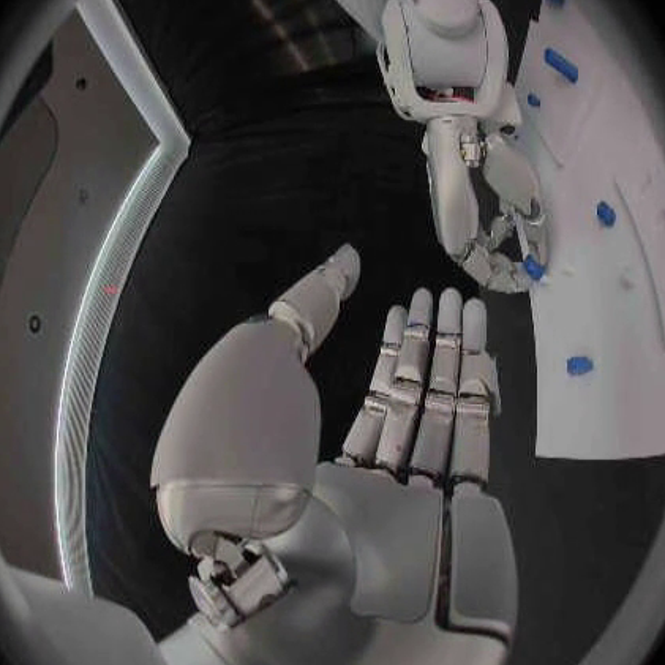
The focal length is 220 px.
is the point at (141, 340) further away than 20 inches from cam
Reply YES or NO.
YES
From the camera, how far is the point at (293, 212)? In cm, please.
80.8 centimetres
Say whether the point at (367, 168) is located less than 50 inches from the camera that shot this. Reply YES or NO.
YES
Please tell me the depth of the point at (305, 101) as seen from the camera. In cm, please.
103.0 centimetres
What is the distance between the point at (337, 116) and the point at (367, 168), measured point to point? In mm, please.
455 millimetres
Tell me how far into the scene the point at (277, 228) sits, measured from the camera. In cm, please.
79.7 centimetres
